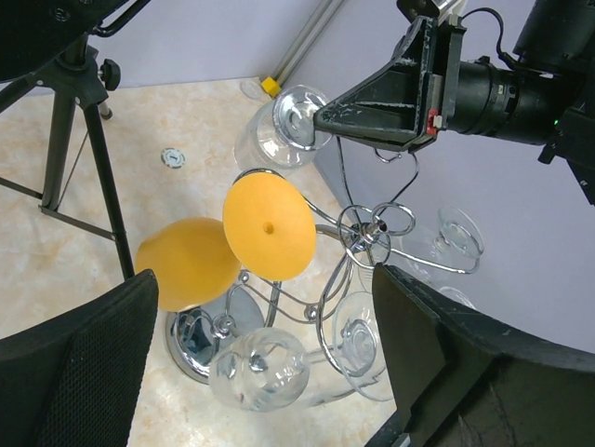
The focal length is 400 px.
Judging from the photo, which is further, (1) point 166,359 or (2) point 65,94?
(1) point 166,359

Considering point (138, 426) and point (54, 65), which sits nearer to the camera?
point (54, 65)

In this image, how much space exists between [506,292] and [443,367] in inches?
29.28

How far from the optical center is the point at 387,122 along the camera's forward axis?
13.12 inches

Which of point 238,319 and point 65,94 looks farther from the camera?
point 238,319

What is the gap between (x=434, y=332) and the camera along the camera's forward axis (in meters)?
0.097

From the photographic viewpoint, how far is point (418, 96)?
1.059ft

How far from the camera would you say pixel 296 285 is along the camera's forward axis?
0.687 m

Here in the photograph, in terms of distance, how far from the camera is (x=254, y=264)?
0.840 feet

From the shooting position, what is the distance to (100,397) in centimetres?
9.2

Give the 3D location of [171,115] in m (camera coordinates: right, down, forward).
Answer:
(-0.228, -0.193, 0.709)

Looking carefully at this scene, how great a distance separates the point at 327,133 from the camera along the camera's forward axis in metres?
0.342

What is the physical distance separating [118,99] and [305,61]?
1.363 ft

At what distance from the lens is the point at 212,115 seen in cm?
76.4

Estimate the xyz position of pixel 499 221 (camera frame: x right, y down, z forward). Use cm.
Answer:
(35.0, -0.4, 72.0)

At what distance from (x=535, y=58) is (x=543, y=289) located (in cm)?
50.9

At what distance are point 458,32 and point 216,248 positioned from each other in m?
0.254

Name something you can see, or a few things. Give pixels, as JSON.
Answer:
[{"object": "orange glass", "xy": [268, 225]}]
